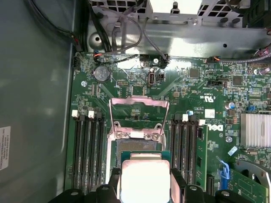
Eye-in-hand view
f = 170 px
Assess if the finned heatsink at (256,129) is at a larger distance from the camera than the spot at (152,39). no
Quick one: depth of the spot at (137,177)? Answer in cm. The depth is 14.0 cm.
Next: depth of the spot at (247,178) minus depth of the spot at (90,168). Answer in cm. Looks like -4.5 cm.
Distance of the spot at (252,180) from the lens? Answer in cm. About 16.3 cm.
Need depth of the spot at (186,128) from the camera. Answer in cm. Approximately 21.4 cm.
